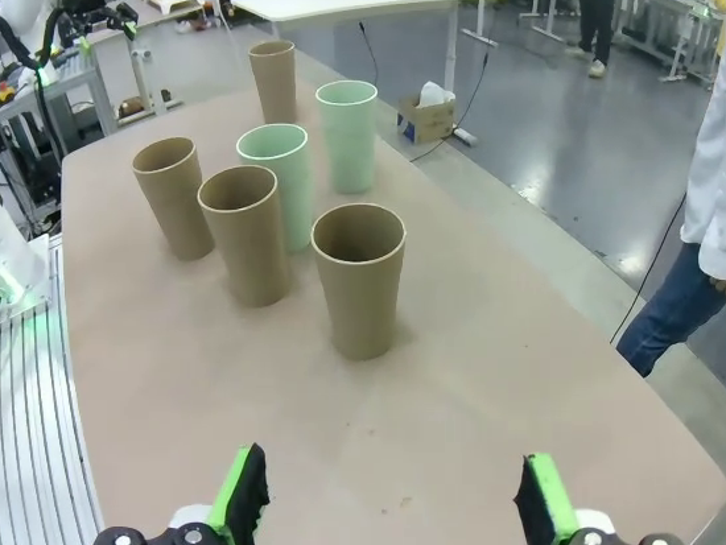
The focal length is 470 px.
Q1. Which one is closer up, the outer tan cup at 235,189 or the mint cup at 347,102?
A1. outer tan cup

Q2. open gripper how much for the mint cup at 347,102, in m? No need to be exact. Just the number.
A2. 0.07

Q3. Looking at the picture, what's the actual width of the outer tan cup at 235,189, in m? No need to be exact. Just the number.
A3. 0.08

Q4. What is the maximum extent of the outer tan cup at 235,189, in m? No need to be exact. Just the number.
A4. 0.17

